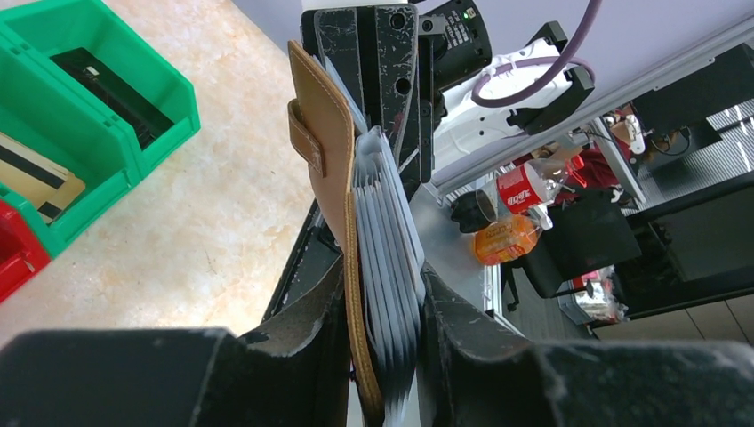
Distance of the brown card holder at (320, 120) from the gripper fingertips? Give it in metres. Just the number.
Answer:
0.058
The red bin at (24, 258): left or right of the hand?
Answer:
left
Given the gripper's current pointing direction, how far ahead of the fingertips is the red bin at (24, 258)? Give it in metres. Just the number.
Answer:
0.096
